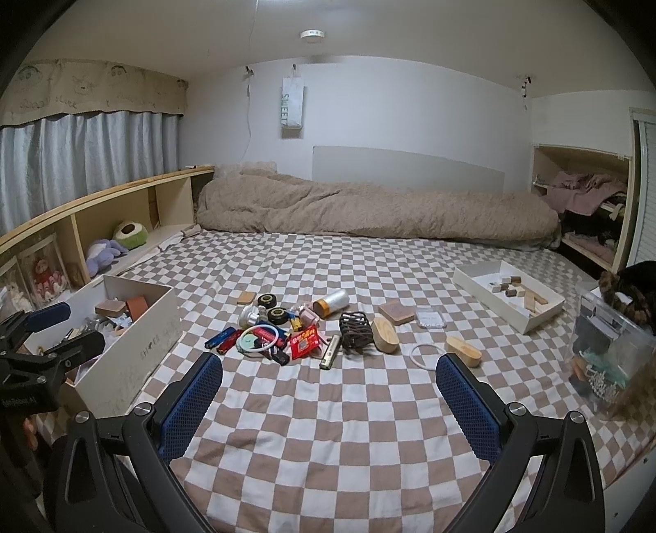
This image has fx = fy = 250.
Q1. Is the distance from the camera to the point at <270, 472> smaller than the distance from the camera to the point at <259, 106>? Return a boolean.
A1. True

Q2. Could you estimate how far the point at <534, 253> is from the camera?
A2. 945 millimeters

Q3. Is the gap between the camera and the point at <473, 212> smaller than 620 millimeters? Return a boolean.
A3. False

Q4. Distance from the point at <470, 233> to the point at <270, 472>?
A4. 1132 millimeters

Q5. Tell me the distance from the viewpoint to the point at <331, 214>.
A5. 1115 millimeters

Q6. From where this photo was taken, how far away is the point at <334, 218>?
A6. 1111 millimeters

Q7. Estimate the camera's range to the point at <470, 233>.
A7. 1001 millimeters

